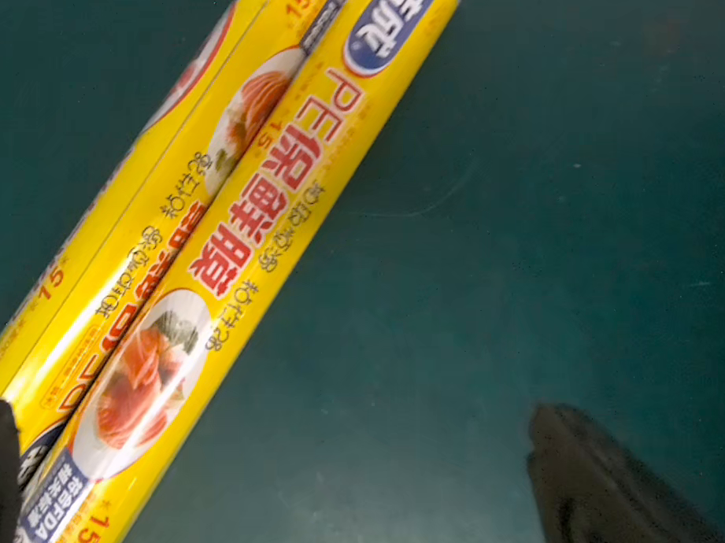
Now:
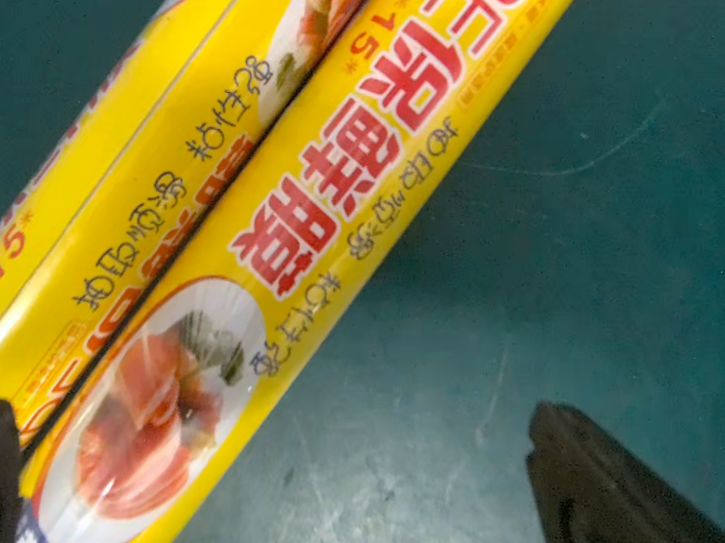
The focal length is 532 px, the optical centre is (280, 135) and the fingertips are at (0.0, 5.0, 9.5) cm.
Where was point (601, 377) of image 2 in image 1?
[453, 351]
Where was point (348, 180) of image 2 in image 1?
[256, 222]
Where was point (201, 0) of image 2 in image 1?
[167, 121]
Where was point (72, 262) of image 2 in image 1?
[93, 287]
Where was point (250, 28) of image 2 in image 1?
[197, 136]
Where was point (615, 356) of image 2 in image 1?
[461, 336]
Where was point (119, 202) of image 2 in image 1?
[120, 247]
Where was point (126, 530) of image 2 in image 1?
[129, 456]
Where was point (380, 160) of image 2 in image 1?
[275, 208]
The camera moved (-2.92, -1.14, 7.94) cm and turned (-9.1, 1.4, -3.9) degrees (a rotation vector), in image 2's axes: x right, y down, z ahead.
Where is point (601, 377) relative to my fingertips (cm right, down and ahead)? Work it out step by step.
In image 1: (453, 351)
Lens distortion: small
Without the rotation = (453, 351) rotated by (9.1, -1.4, 3.9) degrees = (419, 267)
Disparity in x = 419 - 601 = -182 px
Pixels from centre = 419 - 280 = 139 px
Depth = (focal length · move right - pixels from centre · move ahead) / disparity = (532 · (-2.92) - 139 · 7.94) / (-182) = (-1553.44 - 1103.66) / (-182) = -2657.1 / (-182) = 14.6 cm
Right of the camera ≈ 8.8 cm
Down from the camera ≈ 6.3 cm
From the fingertips = (right, down, depth) - fingertips = (8.8, 6.3, 14.6) - (0.0, 5.0, 9.5) = (8.8, 1.3, 5.1) cm
Between the fingers? no
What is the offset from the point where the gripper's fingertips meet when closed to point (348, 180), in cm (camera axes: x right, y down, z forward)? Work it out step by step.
In image 1: (256, 222)
Lens distortion: small
Without the rotation = (256, 222) rotated by (9.1, -1.4, 3.9) degrees = (240, 135)
Disparity in x = 240 - 348 = -108 px
Pixels from centre = 240 - 280 = -40 px
Depth = (focal length · move right - pixels from centre · move ahead) / disparity = (532 · (-2.92) - (-40) · 7.94) / (-108) = (-1553.44 - (-317.6)) / (-108) = -1235.84 / (-108) = 11.4 cm
Right of the camera = (x - centre x) · depth / focal length = (348 - 280) · 11.4 / 532 = 1.5 cm
Down from the camera = (y - centre y) · depth / focal length = (180 - 135) · 11.4 / 532 = 1.0 cm
From the fingertips = (right, down, depth) - fingertips = (1.5, 1.0, 11.4) - (0.0, 5.0, 9.5) = (1.5, -4.0, 1.9) cm
Between the fingers? no
